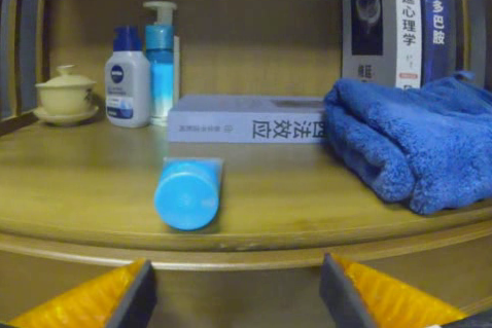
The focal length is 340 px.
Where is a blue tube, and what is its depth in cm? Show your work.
Pixel: (189, 192)
Edges: (154, 194), (220, 194)
Apparent size = 220 - 154 = 66 px
Actual size ≈ 3.2 cm
Depth = focal length × actual size / apparent size = 340 × 3.2 / 66 = 16.5 cm
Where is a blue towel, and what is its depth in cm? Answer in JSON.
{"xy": [445, 145], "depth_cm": 16.8}
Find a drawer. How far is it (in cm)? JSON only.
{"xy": [229, 320], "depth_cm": 15.0}
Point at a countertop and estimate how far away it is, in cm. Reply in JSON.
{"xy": [64, 191], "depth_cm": 20.4}
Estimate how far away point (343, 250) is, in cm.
15.8
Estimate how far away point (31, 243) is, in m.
0.146
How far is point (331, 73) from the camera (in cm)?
50.9
